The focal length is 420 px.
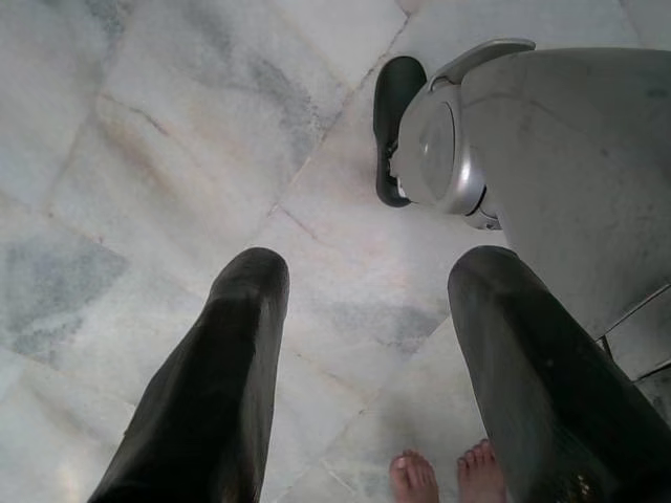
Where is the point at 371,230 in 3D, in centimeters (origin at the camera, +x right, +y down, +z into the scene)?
(4.9, -3.1, 59.9)

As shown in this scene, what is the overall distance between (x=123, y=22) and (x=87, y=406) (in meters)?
0.58

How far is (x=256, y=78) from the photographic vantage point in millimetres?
530

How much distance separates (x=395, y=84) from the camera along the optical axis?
0.50 m

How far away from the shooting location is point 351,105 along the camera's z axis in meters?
0.55

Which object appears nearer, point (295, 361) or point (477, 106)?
point (477, 106)

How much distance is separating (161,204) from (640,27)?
0.66 metres

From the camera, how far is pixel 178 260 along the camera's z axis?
0.61 metres

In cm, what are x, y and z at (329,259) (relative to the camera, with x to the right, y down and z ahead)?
(-1.1, 1.0, 61.1)

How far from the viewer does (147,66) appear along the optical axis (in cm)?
52.2

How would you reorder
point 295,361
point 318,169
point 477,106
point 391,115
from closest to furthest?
point 477,106, point 391,115, point 318,169, point 295,361

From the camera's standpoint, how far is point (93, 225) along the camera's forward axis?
0.59 meters

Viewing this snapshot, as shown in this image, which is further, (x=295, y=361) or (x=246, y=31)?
(x=295, y=361)

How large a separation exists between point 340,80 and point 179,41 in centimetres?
20.2

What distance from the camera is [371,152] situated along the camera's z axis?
0.57 metres

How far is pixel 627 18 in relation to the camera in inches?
20.49

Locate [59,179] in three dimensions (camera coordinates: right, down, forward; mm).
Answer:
(-377, -98, 567)

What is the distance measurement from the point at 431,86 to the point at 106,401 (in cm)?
69.9

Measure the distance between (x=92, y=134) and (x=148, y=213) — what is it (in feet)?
0.40

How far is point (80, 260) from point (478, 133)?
604mm

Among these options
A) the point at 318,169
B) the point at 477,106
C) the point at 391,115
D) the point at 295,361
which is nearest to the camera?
the point at 477,106

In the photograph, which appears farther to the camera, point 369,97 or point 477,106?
point 369,97

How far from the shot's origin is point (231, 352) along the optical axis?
0.06m
